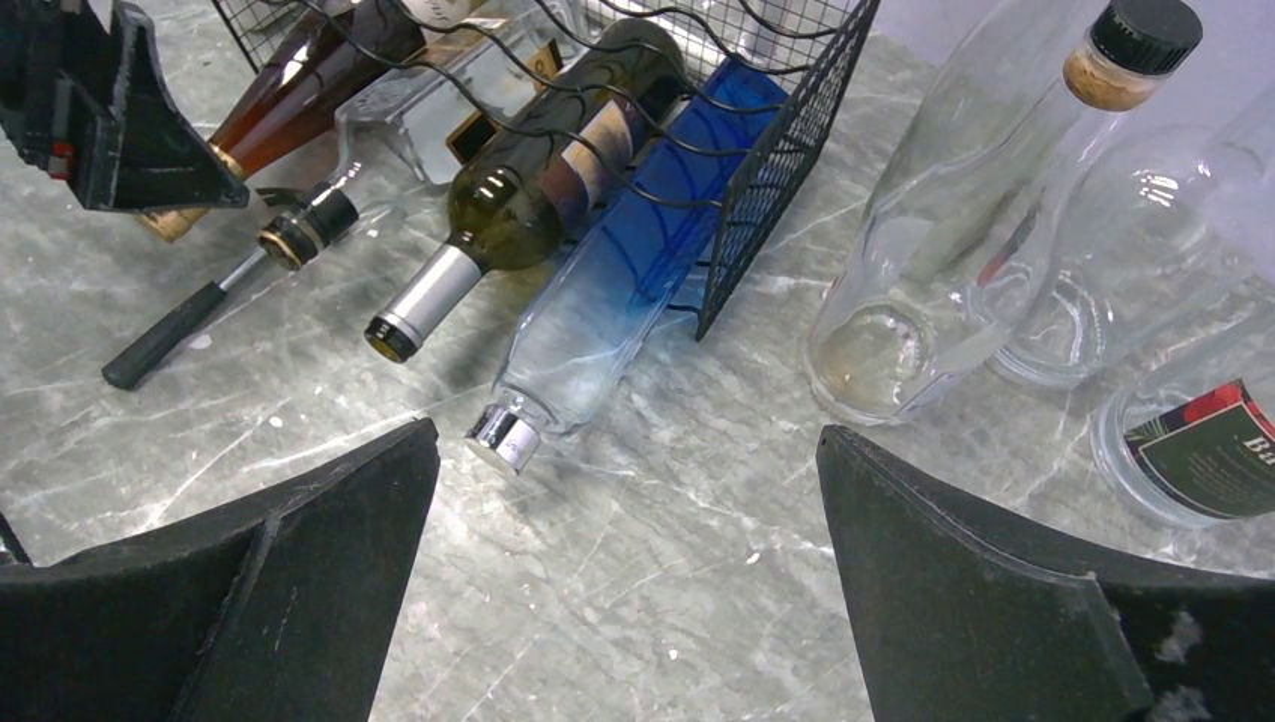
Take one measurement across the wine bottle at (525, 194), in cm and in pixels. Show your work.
Real size ≈ 6.9 cm
Endpoints: (480, 153), (566, 233)
Size in the image = √((566 − 480)² + (233 − 153)²) = 117 px
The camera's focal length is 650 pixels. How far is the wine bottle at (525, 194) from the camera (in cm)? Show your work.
Depth = focal length × real size ÷ size in the image = 650 × 6.9 ÷ 117 = 38.3 cm
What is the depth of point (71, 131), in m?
0.32
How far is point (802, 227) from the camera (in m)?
0.47
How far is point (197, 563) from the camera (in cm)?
7.2
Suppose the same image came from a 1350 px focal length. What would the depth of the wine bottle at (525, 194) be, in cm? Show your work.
Depth = focal length × real size ÷ size in the image = 1350 × 6.9 ÷ 117 = 79.6 cm
